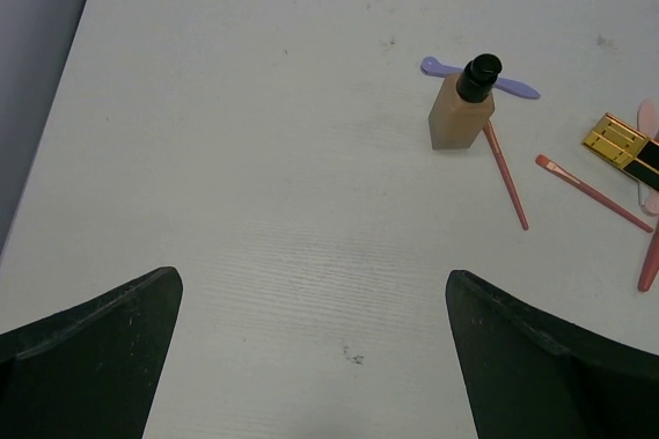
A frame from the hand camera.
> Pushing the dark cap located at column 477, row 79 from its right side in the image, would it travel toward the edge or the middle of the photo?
the middle
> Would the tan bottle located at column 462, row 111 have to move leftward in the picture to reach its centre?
yes
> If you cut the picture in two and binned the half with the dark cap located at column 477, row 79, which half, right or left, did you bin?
right
